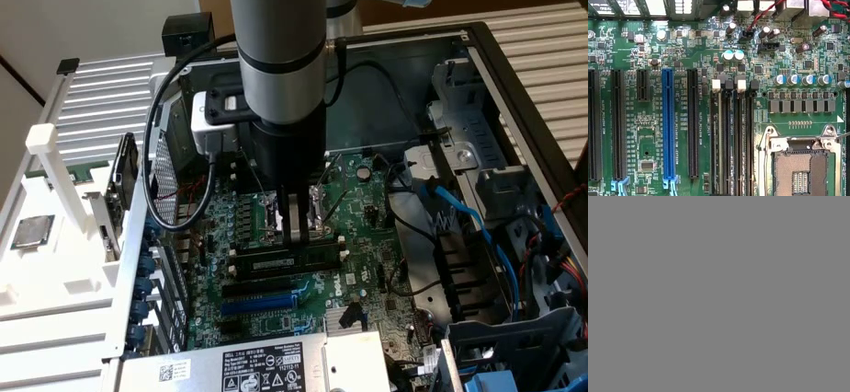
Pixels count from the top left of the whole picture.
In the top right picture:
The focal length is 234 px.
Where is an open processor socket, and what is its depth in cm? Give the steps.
Location: (802, 180)
Opposite edges: (756, 176), (841, 176)
Span in the image = 841 - 756 = 85 px
True span: about 8.0 cm
Distance = focal length * true span / span in the image = 234 * 8.0 / 85 = 22.0 cm
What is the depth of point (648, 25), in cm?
19.7
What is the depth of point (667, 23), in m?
0.199
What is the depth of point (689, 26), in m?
0.200
